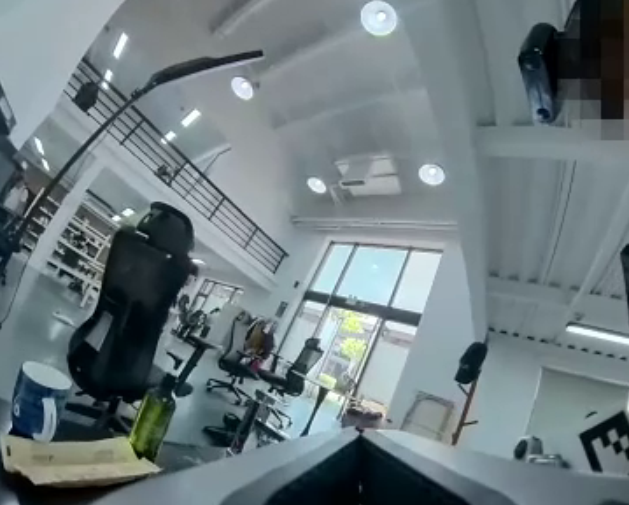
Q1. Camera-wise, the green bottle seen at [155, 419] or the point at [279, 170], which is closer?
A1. the green bottle seen at [155, 419]

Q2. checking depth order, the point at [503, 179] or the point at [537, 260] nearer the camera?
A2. the point at [503, 179]

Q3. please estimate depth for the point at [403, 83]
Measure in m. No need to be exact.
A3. 3.7 m

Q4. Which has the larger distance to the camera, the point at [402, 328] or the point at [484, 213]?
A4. the point at [402, 328]

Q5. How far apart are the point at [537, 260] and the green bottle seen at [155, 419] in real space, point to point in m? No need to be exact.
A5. 3.1 m

